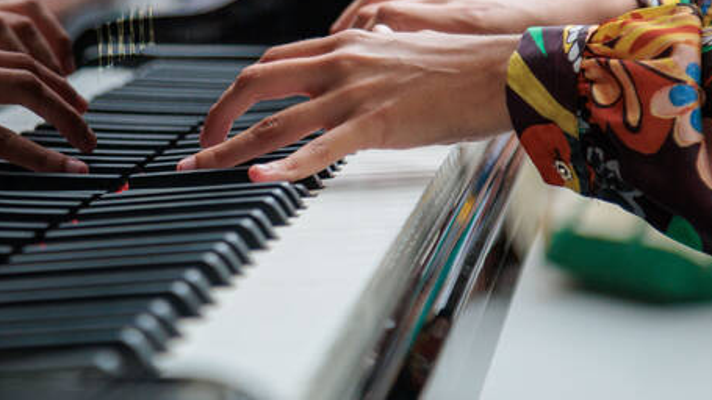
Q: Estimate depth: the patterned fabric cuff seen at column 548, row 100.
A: The camera is 0.984 m from the patterned fabric cuff seen at column 548, row 100.
